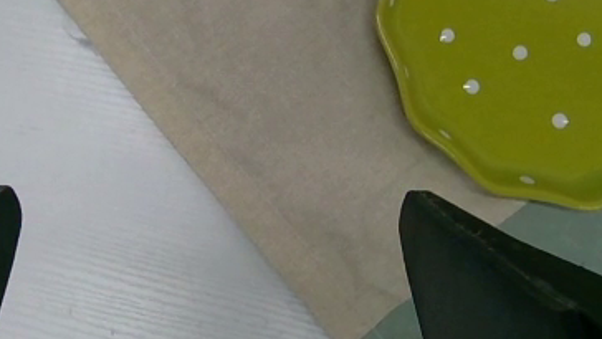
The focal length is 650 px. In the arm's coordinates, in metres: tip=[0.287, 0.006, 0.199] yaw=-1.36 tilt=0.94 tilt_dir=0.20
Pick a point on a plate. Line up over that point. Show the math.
Plate: at (579, 27)
Where the gripper would land: (220, 181)
Offset right in the picture ≈ 0.181 m
Offset up in the picture ≈ 0.079 m
Picture right, in the arm's axes = (cos(yaw), sin(yaw)) = (cos(-1.36), sin(-1.36)) = (0.209, -0.978)
Picture up, in the arm's axes = (-sin(yaw), cos(yaw)) = (0.978, 0.209)
Move = offset right × picture right + offset up × picture up = 0.181 × (0.209, -0.978) + 0.079 × (0.978, 0.209) = (0.115, -0.161) m
Goal = tip + move = (0.287, 0.006) + (0.115, -0.161) = (0.402, -0.155) m
Length of the move = √(0.115² + (-0.161)²) = 0.198 m
Lined up already (within 0.02 m)? 0.198 ≥ 0.02, so no
